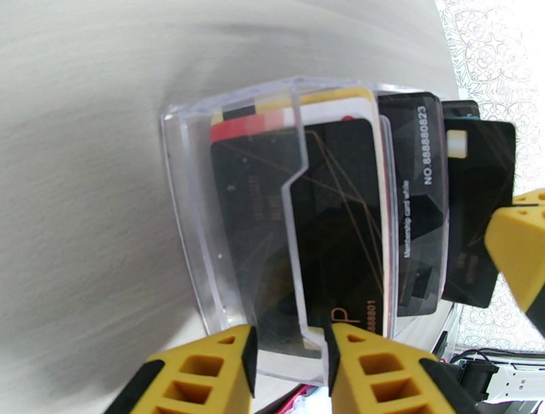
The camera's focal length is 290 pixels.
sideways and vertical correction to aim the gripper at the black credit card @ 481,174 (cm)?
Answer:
Right by 7.9 cm; up by 5.2 cm.
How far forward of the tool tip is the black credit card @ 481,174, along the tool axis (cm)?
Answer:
~3.0 cm.
